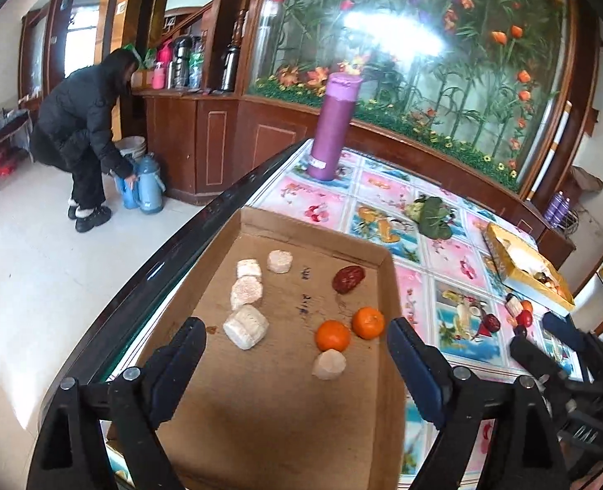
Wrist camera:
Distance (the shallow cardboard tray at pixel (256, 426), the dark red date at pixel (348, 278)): 0.177m
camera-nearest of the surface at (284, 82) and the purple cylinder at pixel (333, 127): the purple cylinder at pixel (333, 127)
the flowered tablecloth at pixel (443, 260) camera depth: 0.388m
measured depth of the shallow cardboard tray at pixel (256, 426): 0.161m
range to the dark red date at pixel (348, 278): 0.275m
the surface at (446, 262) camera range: 0.387m
